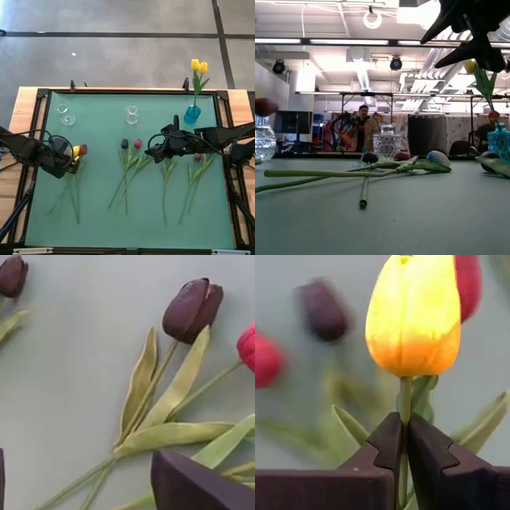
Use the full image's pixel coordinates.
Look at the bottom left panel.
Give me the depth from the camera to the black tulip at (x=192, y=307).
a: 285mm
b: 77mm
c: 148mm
a
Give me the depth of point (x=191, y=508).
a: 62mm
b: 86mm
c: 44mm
b
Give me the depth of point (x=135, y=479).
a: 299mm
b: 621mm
a
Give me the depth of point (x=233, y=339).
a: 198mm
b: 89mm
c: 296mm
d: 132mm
c
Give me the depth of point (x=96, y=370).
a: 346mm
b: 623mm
a
